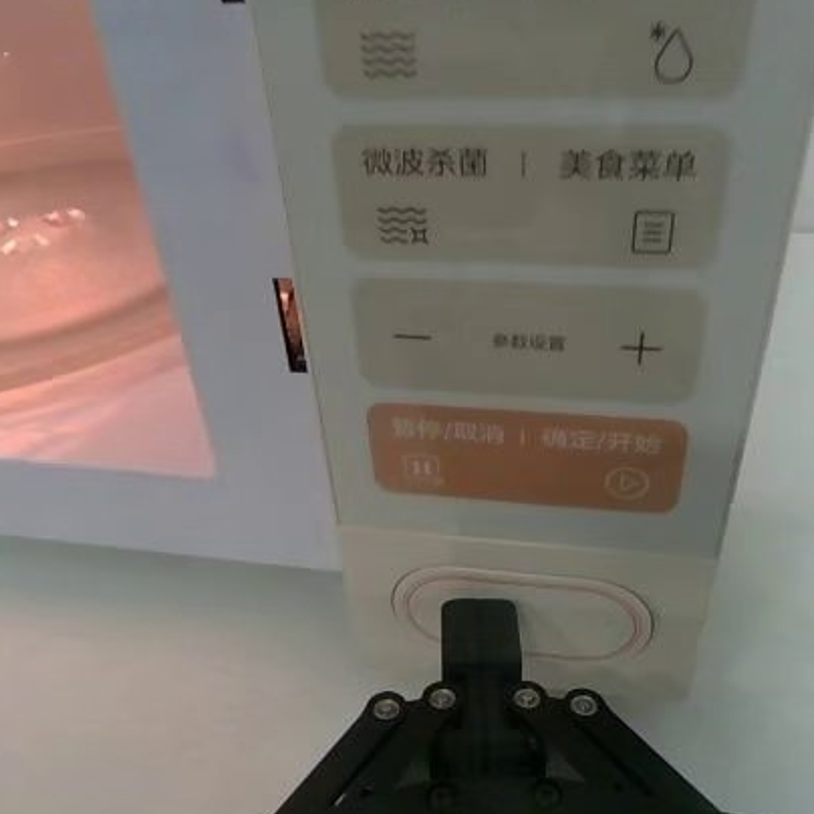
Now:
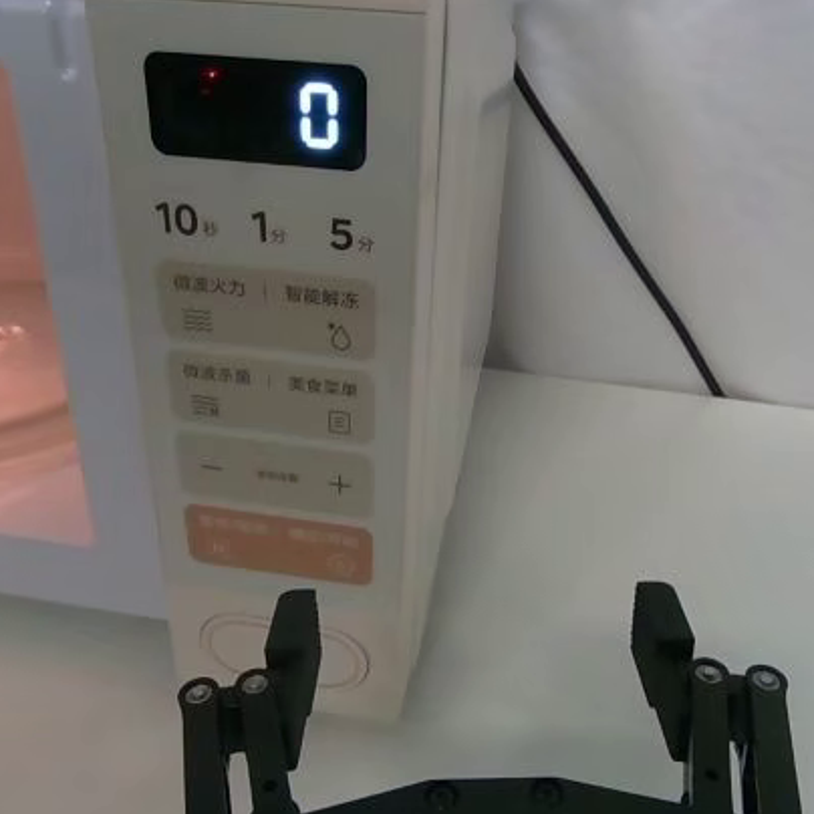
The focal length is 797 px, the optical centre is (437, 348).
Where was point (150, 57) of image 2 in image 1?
out of view
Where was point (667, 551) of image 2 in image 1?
out of view
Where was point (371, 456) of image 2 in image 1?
[705, 291]
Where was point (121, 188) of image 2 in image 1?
out of view
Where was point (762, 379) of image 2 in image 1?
out of view
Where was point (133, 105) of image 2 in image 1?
out of view
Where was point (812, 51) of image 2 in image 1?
out of view
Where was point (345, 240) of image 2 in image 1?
out of view
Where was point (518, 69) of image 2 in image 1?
out of view
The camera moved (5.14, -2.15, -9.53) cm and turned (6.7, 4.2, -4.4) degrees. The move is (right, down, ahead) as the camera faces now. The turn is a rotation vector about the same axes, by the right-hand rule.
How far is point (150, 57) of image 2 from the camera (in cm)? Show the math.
In image 1: out of view, so can't triangulate
Estimated depth ≈ 18.1 cm
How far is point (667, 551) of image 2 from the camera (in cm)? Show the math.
In image 1: out of view, so can't triangulate
Estimated depth ≈ 38.7 cm
